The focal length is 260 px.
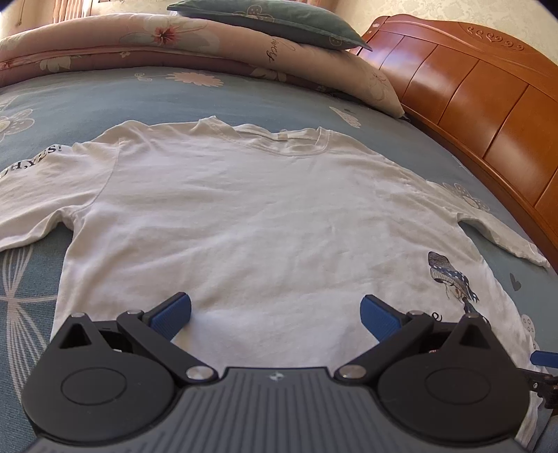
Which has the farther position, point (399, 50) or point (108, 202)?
point (399, 50)

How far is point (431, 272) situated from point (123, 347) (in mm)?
260

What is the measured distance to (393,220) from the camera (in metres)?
0.275

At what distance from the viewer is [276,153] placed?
319 millimetres

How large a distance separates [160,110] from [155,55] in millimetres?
459

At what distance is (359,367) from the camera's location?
61 millimetres

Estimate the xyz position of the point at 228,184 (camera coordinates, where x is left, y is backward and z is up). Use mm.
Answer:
(46, -244, 49)

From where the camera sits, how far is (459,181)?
55.6 cm

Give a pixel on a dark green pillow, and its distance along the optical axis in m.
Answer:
(272, 21), 0.654 m

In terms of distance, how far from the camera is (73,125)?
0.253 metres

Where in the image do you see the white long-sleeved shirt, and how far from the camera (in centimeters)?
(243, 208), 22.4 centimeters

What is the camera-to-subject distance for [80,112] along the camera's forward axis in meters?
0.283

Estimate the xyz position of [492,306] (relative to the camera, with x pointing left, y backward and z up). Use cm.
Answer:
(-25.9, -22.1, -8.6)

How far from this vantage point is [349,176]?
326 millimetres

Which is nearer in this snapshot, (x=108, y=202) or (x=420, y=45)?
(x=108, y=202)

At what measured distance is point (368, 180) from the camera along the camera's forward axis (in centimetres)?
33.6

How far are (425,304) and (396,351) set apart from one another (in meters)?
0.161

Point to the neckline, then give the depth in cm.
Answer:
[279, 140], 35.0 cm

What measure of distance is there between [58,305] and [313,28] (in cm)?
98.4

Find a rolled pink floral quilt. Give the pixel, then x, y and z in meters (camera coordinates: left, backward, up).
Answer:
(174,45), at (0.298, -0.566, 0.553)
